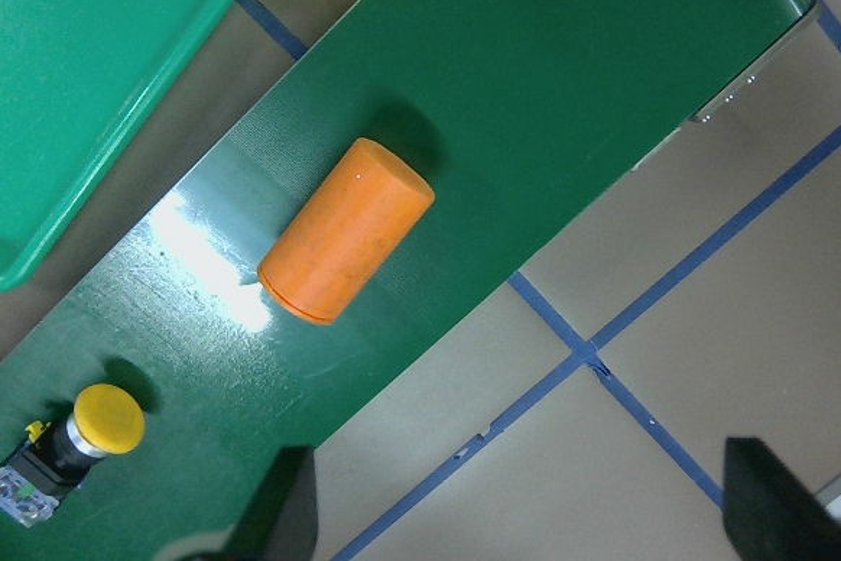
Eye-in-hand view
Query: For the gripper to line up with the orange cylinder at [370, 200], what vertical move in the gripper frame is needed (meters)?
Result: Roughly 0.047 metres up.
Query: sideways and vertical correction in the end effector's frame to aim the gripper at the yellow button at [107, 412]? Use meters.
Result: It's 0.198 metres left and 0.066 metres down in the gripper's frame.
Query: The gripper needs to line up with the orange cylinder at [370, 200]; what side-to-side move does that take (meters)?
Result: Best guess: 0.056 metres left.
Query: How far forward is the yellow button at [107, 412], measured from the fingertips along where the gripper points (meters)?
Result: Still 0.181 metres.
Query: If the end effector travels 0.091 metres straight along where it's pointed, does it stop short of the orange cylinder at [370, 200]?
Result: yes
